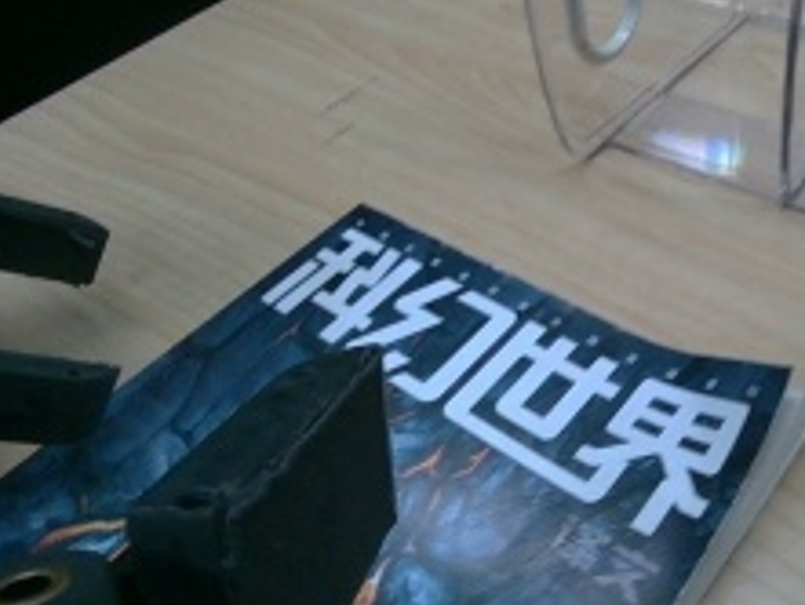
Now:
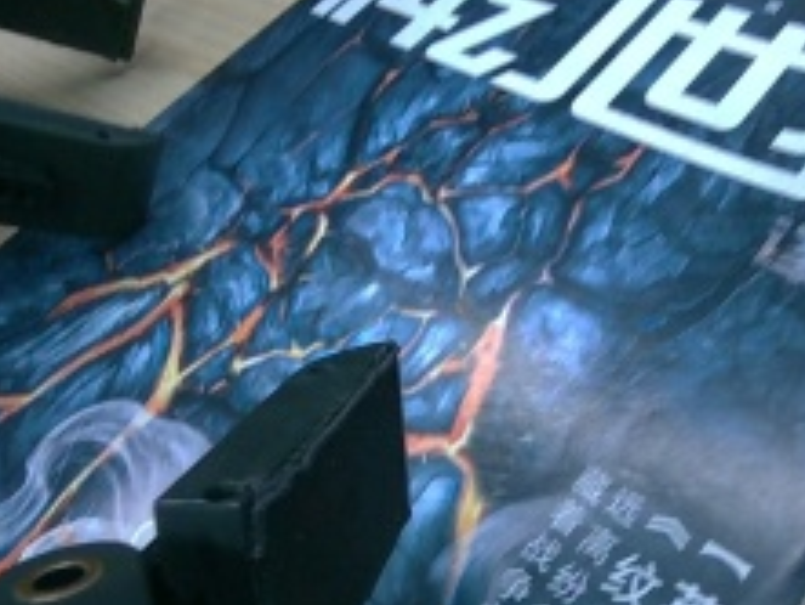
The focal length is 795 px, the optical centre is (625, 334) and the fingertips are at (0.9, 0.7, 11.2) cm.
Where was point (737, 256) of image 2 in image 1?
[539, 542]
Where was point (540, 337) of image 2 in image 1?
[401, 594]
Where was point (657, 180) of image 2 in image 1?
[495, 475]
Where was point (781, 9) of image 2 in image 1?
[597, 343]
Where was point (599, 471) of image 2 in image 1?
out of view
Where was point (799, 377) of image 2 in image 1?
out of view
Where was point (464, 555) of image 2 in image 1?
out of view
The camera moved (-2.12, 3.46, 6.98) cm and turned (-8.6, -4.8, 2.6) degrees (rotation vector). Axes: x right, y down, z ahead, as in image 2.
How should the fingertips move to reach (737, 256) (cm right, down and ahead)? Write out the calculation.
Match in image 1: (539, 542)
Lens distortion: small
With the camera's turn undone = (539, 542) rotated by (8.6, 4.8, -2.6) degrees = (614, 420)
Disparity in y = 420 − 256 = 164 px
Pixels from centre = 420 − 334 = 86 px
Depth = (focal length × move down − pixels from centre × move ahead) / disparity = (795 × 3.46 − 86 × 6.98) / 164 = (2750.7 − 600.28) / 164 = 2150.42 / 164 = 13.1 cm
Right of the camera = (x − centre x) × depth / focal length = (737 − 625) × 13.1 / 795 = 1.8 cm
Down from the camera = (y − centre y) × depth / focal length = (256 − 334) × 13.1 / 795 = -1.3 cm
From the fingertips = (right, down, depth) − fingertips = (1.8, -1.3, 13.1) − (0.9, 0.7, 11.2) = (0.9, -2.0, 1.9) cm
Between the fingers? no
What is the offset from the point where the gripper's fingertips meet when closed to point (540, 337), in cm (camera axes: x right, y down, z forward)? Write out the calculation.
Match in image 1: (401, 594)
Lens distortion: small
With the camera's turn undone = (401, 594) rotated by (8.6, 4.8, -2.6) degrees = (487, 471)
Disparity in y = 471 − 337 = 134 px
Pixels from centre = 471 − 334 = 137 px
Depth = (focal length × move down − pixels from centre × move ahead) / disparity = (795 × 3.46 − 137 × 6.98) / 134 = (2750.7 − 956.26) / 134 = 1794.44 / 134 = 13.4 cm
Right of the camera = (x − centre x) × depth / focal length = (540 − 625) × 13.4 / 795 = -1.4 cm
Down from the camera = (y − centre y) × depth / focal length = (337 − 334) × 13.4 / 795 = 0.1 cm
From the fingertips = (right, down, depth) − fingertips = (-1.4, 0.1, 13.4) − (0.9, 0.7, 11.2) = (-2.3, -0.6, 2.2) cm
Between the fingers? no
